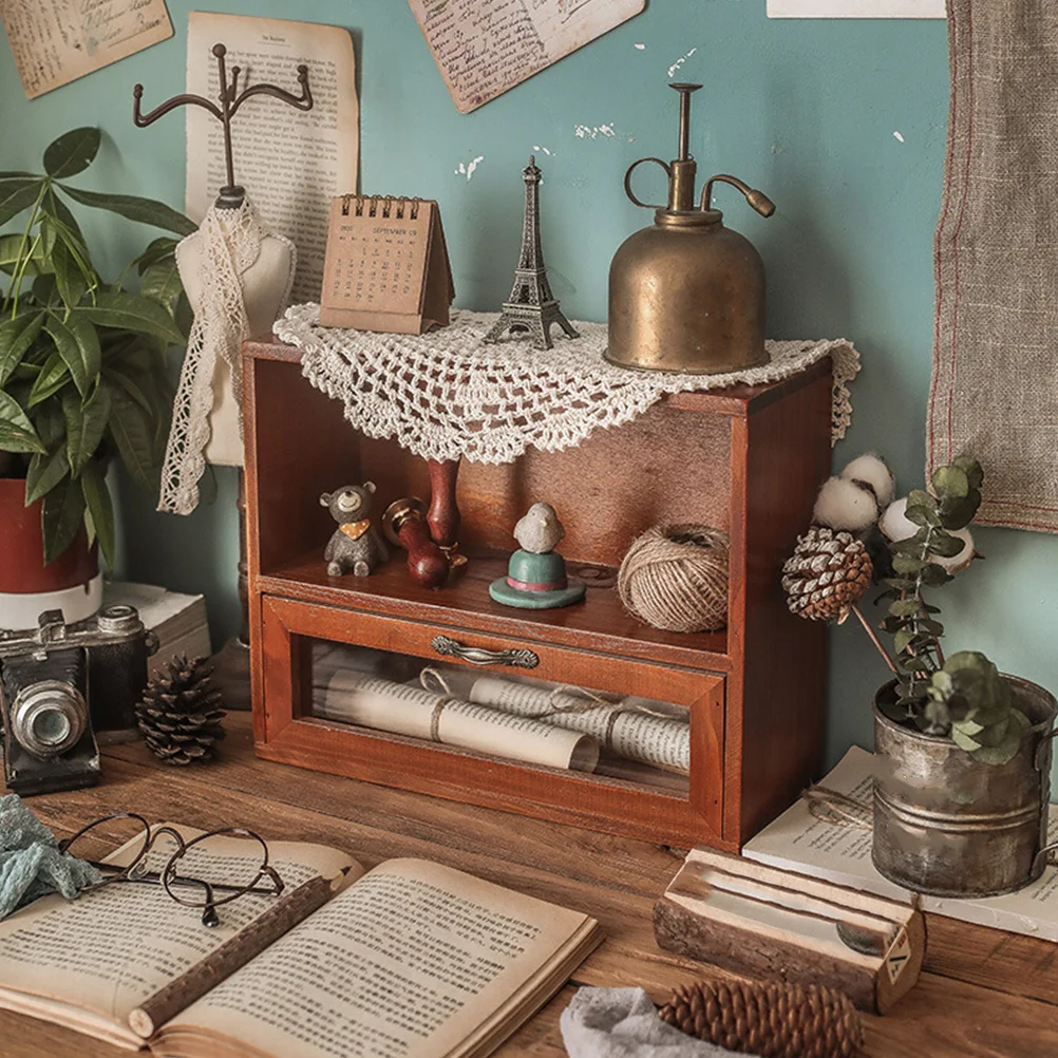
camera depth of the crocheted lace doily at 510,384 = 1.48 m.
the printed book page on wall at 277,128 maximum length = 0.20 m.
the metal jewelry stand/the wooden log holder farther from lens = The metal jewelry stand.
the mannequin bust len = 0.19 m.
bigger of the eyeglasses and the crocheted lace doily at 510,384 = The crocheted lace doily.
the eyeglasses/the printed book page on wall at 277,128 closer to camera = The eyeglasses.
the mannequin bust at 259,319 → the printed book page on wall at 277,128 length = 0.14 m.
the wooden log holder span = 0.15 m.
